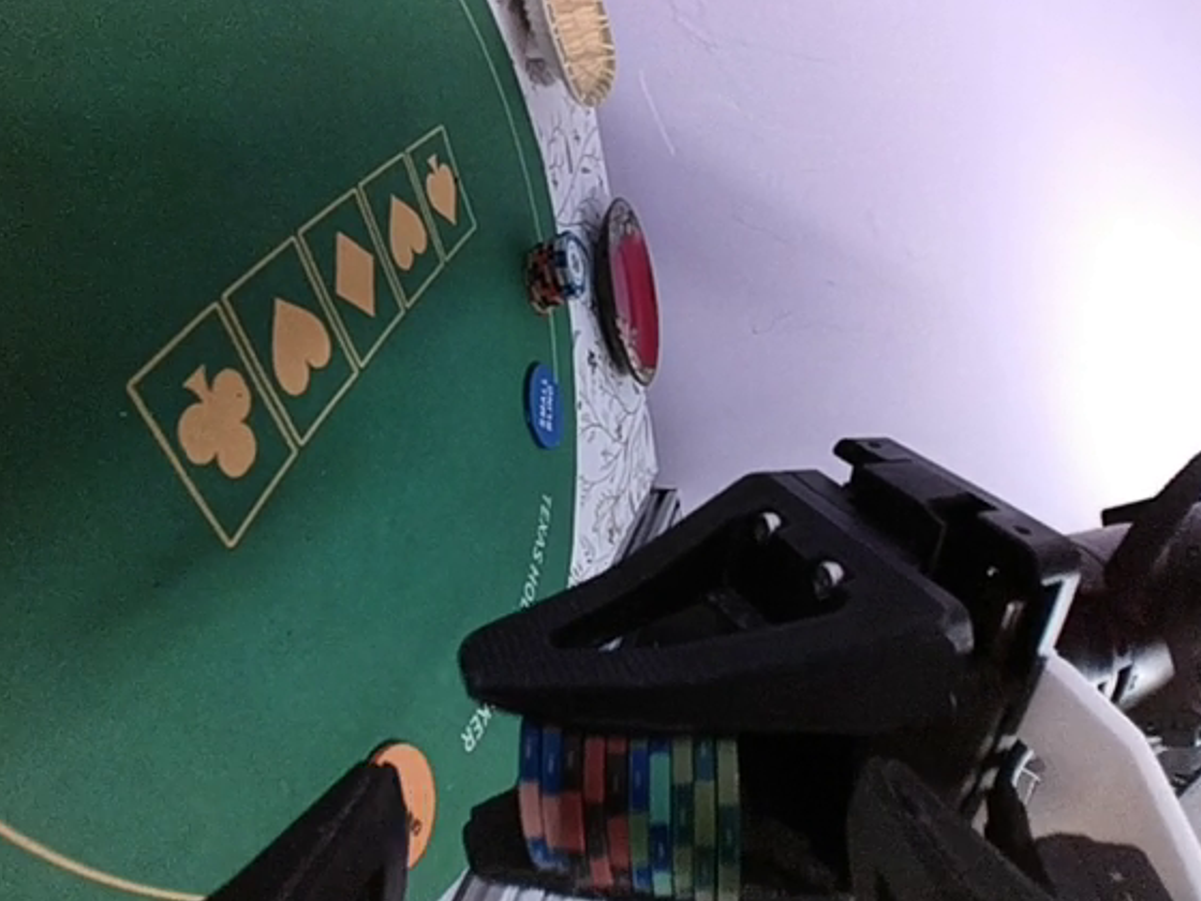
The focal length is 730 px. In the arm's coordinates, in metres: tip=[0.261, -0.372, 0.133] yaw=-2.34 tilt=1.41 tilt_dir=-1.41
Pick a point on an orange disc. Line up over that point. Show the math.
Orange disc: pixel (425, 801)
Spot straight below the gripper: (86, 731)
Offset right in the picture ~ 0.153 m
Offset up in the picture ~ -0.010 m
Picture right, in the arm's axes = (cos(yaw), sin(yaw)) = (cos(-2.34), sin(-2.34)) = (-0.696, -0.718)
Picture up, in the arm's axes = (-sin(yaw), cos(yaw)) = (0.718, -0.696)
Move = offset right * picture right + offset up * picture up = 0.153 * (-0.696, -0.718) + (-0.010) * (0.718, -0.696) = (-0.114, -0.103) m
Goal = tip + move = (0.261, -0.372) + (-0.114, -0.103) = (0.147, -0.475) m
Distance to move = sqrt((-0.114)**2 + (-0.103)**2) = 0.154 m
Already lined up (within 0.02 m)? 0.154 >= 0.02, so no
